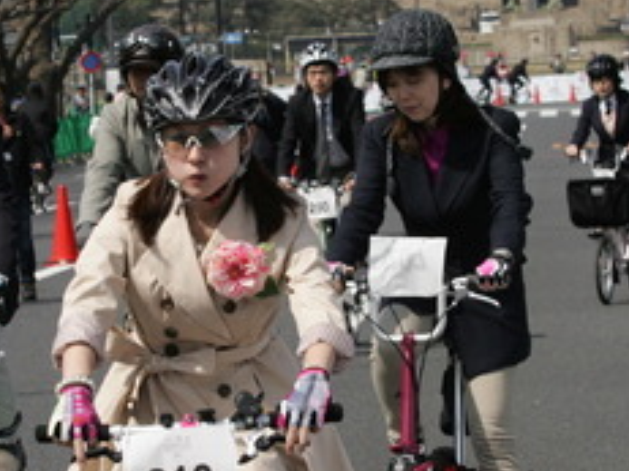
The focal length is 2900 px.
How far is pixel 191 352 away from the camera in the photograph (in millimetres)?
5875

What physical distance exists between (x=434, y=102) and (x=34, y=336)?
1083 cm

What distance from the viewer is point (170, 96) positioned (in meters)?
5.51

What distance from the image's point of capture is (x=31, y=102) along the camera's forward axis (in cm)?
3748

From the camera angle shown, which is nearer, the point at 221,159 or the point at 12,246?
the point at 221,159

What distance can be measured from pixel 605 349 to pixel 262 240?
10.9m

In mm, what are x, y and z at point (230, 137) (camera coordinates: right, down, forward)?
(-163, -189, 5586)

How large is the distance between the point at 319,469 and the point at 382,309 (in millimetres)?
2420

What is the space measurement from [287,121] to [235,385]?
1011 cm

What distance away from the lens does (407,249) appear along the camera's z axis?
791 cm

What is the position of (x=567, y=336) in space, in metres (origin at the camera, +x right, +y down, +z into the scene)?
(1.53, 0.61, 17.50)

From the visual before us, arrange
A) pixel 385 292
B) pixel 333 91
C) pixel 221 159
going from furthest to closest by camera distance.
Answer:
pixel 333 91
pixel 385 292
pixel 221 159

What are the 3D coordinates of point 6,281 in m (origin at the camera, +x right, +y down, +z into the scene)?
(-0.86, 0.13, 8.12)

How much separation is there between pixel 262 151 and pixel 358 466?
299cm

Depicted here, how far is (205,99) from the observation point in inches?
216

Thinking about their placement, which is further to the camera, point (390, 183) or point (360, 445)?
point (360, 445)

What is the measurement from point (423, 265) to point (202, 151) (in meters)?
2.39

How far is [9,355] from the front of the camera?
17271 mm

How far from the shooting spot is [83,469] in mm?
5663

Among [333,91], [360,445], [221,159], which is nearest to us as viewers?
[221,159]

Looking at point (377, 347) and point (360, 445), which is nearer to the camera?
point (377, 347)

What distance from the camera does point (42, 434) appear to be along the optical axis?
212 inches

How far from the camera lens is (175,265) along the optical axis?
579cm
